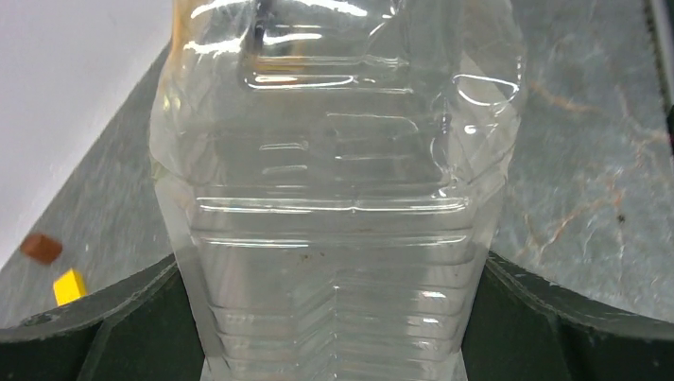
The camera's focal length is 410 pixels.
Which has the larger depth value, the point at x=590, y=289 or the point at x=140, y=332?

the point at x=590, y=289

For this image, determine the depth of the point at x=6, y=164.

approx. 536 mm

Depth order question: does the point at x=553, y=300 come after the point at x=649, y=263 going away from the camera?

no

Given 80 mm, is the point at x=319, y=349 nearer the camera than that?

no

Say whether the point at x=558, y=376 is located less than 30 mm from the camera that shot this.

no

